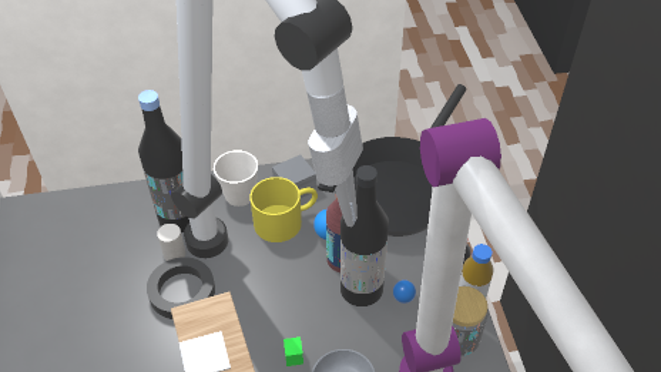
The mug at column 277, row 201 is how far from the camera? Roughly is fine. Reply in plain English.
The camera is 5 ft from the mug at column 277, row 201.
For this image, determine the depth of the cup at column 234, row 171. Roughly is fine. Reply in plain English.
Looks like 5 ft.
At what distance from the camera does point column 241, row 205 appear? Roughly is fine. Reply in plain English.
Close to 5 ft.
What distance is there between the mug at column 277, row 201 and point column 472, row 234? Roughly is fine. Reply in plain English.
Just about 3 ft.
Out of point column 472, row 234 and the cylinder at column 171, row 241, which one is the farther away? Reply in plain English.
Point column 472, row 234.
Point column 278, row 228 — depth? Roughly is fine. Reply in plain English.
Close to 4 ft.
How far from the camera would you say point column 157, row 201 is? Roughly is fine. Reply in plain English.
Approximately 4 ft.
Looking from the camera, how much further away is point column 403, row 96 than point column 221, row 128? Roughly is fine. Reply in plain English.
Approximately 3 ft.
